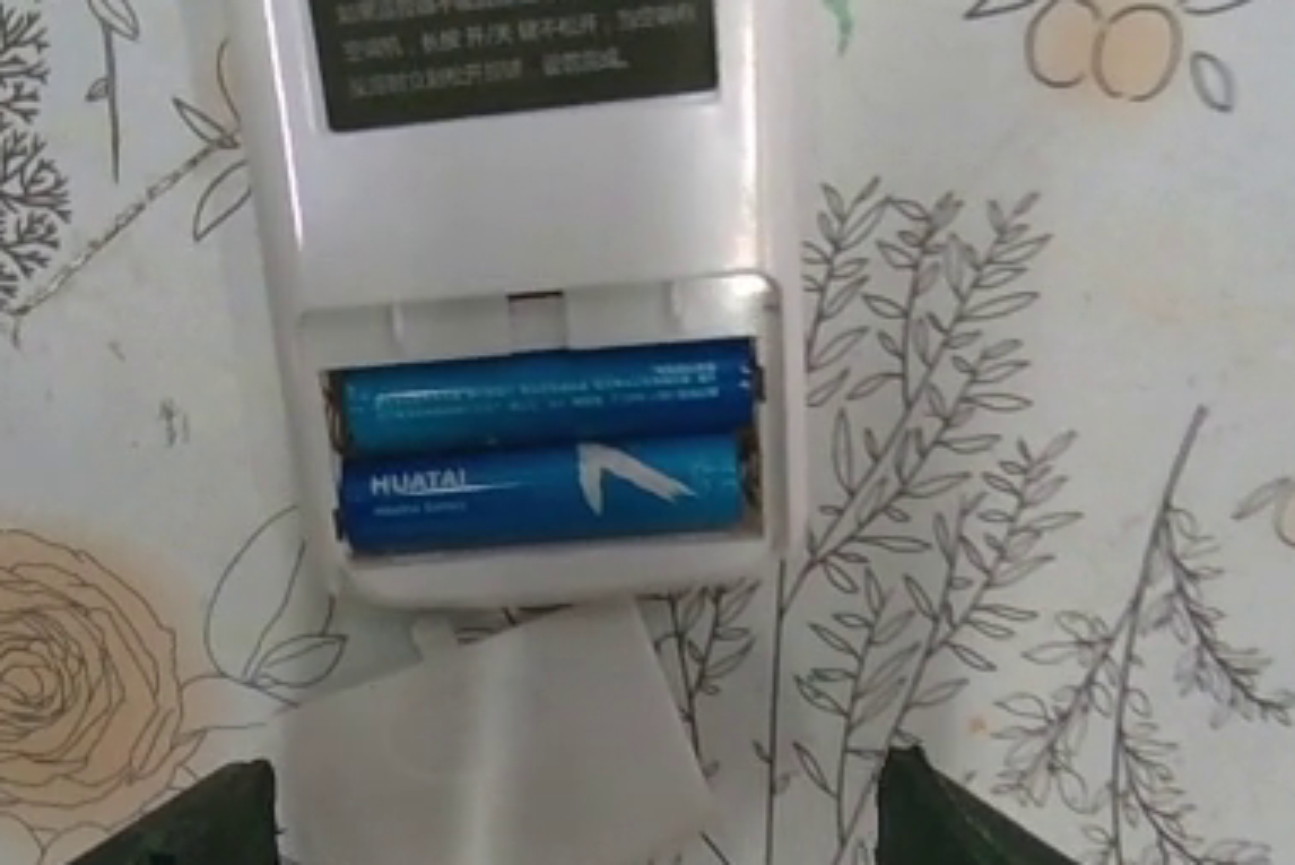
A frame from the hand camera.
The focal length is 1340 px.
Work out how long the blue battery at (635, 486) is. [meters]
0.043

